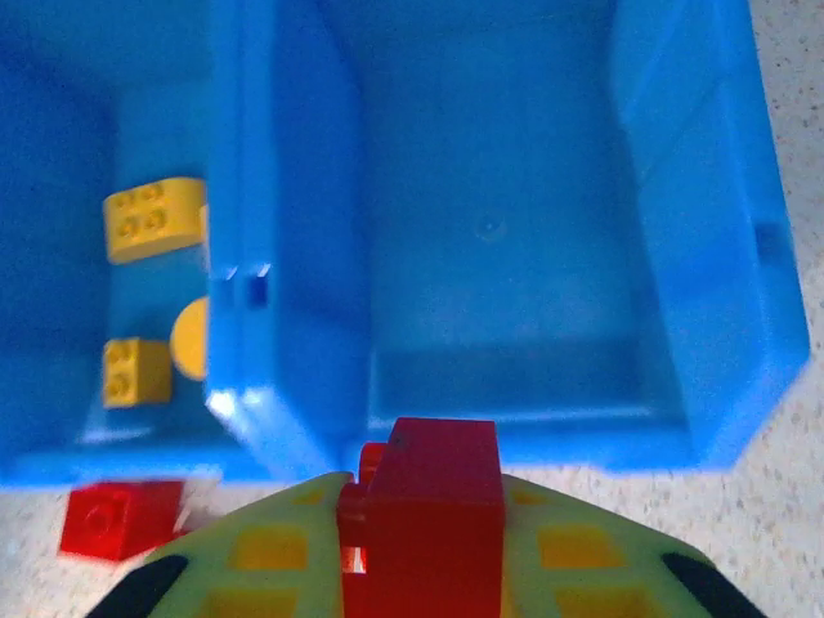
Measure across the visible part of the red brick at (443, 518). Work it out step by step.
Real size ≈ 2.4 cm
Edge pixels: (339, 518), (505, 518)
Apparent size = 505 - 339 = 166 px
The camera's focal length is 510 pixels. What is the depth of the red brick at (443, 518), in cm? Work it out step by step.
Depth = focal length × real size / apparent size = 510 × 2.4 / 166 = 7.4 cm
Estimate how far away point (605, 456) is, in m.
0.180
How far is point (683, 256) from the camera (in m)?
0.173
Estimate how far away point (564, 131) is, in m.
0.251
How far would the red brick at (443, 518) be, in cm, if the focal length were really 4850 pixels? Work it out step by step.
Depth = focal length × real size / apparent size = 4850 × 2.4 / 166 = 70.1 cm
